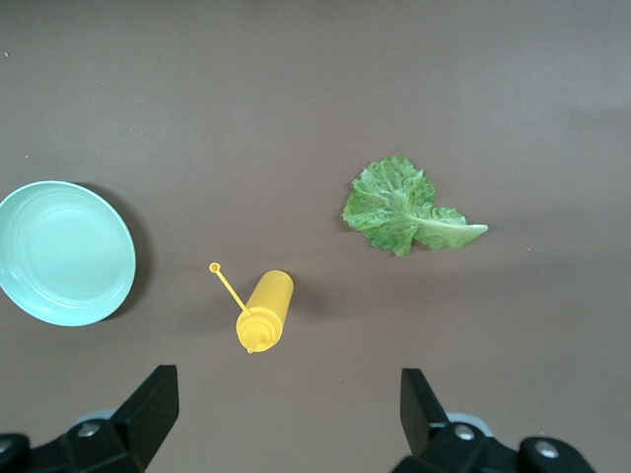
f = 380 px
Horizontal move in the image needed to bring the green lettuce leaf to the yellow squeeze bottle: left.
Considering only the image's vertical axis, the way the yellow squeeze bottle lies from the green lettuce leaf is down.
